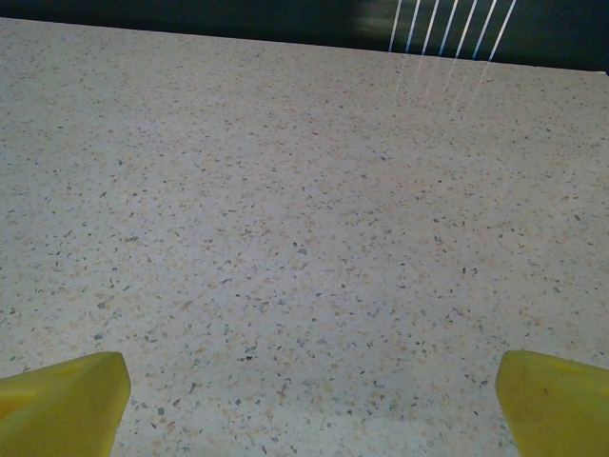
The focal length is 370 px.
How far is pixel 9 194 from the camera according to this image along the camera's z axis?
0.783 ft

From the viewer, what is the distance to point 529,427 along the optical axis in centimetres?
8.2

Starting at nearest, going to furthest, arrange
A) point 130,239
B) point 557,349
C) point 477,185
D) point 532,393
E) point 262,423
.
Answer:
point 532,393, point 262,423, point 557,349, point 130,239, point 477,185

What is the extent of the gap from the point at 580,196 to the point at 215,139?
0.893ft

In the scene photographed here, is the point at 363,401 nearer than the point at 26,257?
Yes

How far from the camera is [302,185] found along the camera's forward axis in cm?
25.8

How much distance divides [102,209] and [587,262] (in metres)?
0.30

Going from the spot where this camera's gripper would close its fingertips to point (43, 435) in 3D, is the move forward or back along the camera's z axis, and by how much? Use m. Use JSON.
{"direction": "back", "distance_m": 0.026}

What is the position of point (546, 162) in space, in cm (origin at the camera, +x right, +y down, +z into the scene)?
(18.9, -5.5, 29.0)

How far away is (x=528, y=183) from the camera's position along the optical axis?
0.27 meters

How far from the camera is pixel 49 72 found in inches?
13.39

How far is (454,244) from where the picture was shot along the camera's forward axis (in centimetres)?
23.0

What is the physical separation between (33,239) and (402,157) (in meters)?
0.25

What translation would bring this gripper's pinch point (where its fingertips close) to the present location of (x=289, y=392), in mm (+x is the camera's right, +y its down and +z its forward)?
(-9, 38, 76)

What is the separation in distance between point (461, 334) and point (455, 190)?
112 mm

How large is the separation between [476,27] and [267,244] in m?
0.35

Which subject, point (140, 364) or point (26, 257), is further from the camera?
point (26, 257)

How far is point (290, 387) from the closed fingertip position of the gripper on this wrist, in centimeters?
8.5

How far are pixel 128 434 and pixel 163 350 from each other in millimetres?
37

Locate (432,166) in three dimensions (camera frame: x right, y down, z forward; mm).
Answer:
(95, -50, 279)

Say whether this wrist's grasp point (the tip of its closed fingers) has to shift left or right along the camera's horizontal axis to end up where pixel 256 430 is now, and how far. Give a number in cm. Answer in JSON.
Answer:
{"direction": "left", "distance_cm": 2.2}

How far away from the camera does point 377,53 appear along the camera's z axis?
398 millimetres

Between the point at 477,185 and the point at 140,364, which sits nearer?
the point at 140,364

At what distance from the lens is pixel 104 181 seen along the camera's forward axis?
25.1cm

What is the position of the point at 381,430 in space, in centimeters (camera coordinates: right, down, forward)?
(3.2, 8.6, 16.0)

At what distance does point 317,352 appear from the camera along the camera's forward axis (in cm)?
18.1

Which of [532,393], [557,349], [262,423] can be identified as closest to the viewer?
[532,393]
